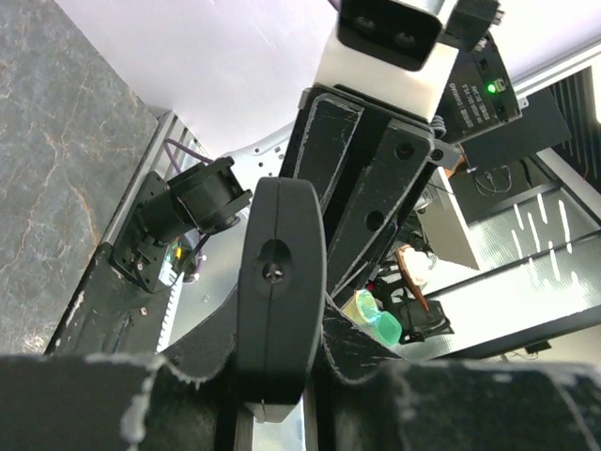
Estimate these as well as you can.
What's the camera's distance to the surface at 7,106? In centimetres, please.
The depth is 42.1 cm.

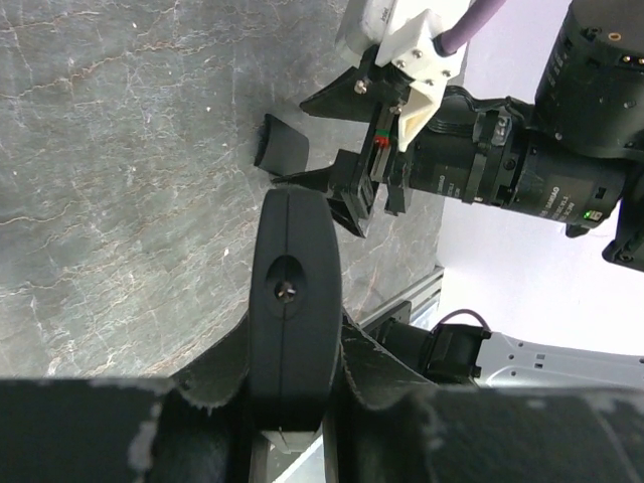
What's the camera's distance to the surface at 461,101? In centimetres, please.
The depth is 24.9 cm.

